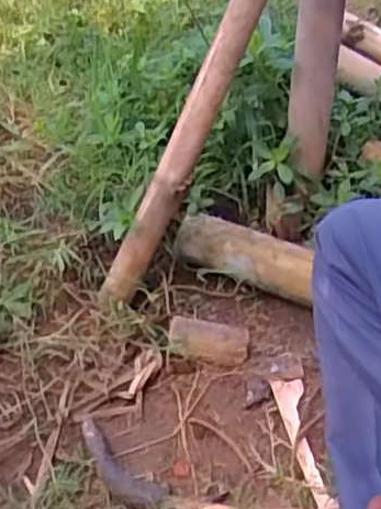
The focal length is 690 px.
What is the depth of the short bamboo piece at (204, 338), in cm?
77.0
